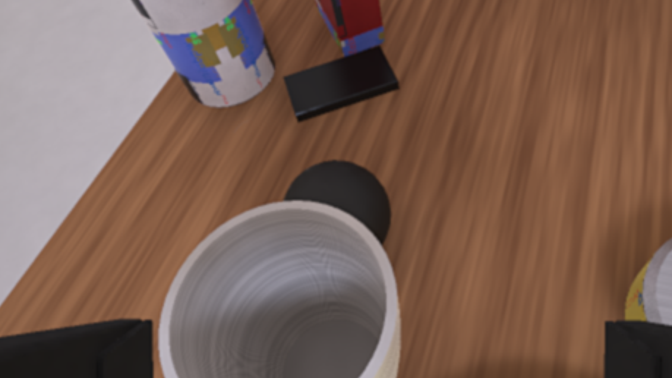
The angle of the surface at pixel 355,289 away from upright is 7°.
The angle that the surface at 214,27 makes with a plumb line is 0°.
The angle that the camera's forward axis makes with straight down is 34°.
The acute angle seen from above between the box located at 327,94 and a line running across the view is 16°.
